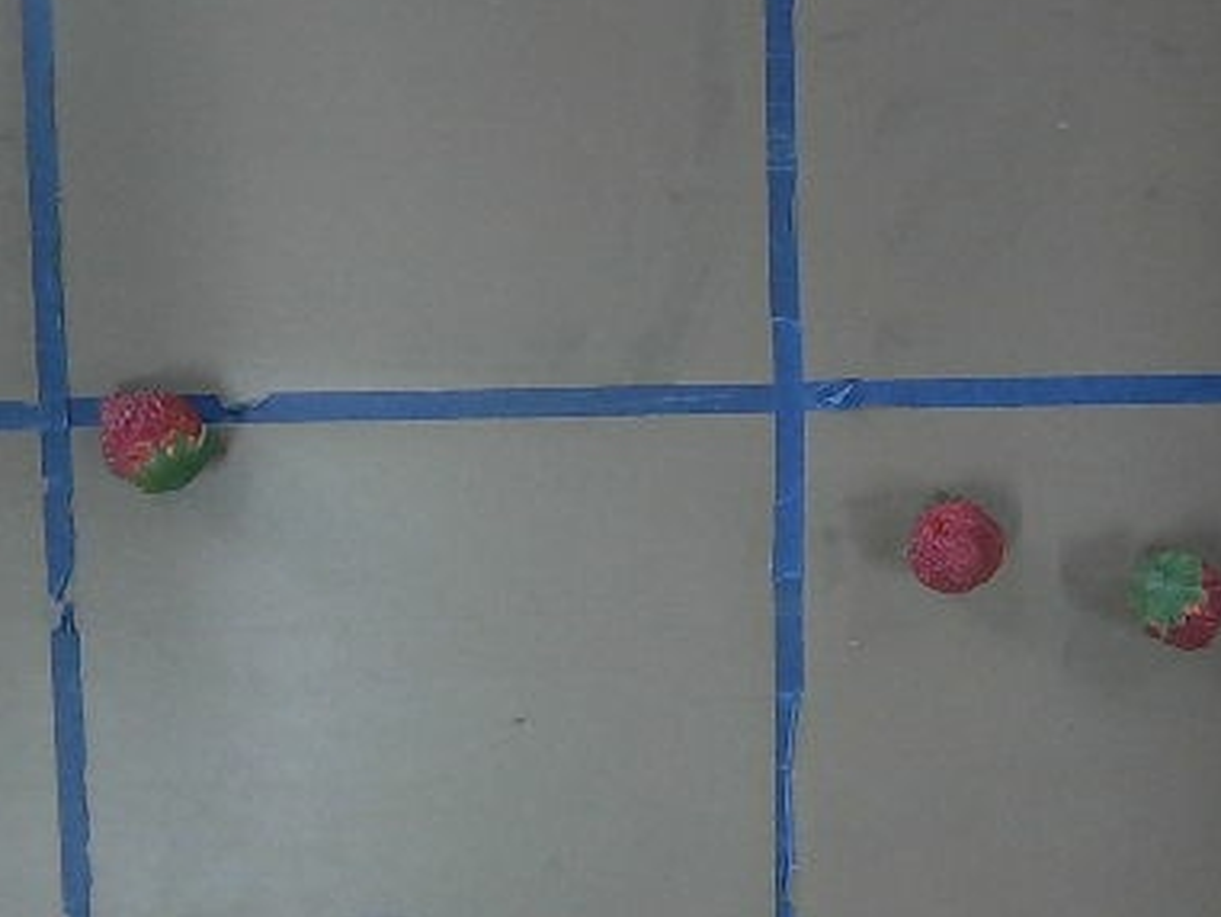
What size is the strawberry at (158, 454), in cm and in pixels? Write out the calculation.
Real span ≈ 3.2 cm
Endpoints: (158, 392), (158, 492)
Span in pixels = 492 - 392 = 100 px
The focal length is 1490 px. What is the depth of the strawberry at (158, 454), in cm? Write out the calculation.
Distance = focal length * real span / span in pixels = 1490 * 3.2 / 100 = 47.7 cm
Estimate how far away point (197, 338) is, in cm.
49.2
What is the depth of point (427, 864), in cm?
50.9
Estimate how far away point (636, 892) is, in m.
0.51
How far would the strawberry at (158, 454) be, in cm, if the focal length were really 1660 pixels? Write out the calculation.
Distance = focal length * real span / span in pixels = 1660 * 3.2 / 100 = 53.1 cm
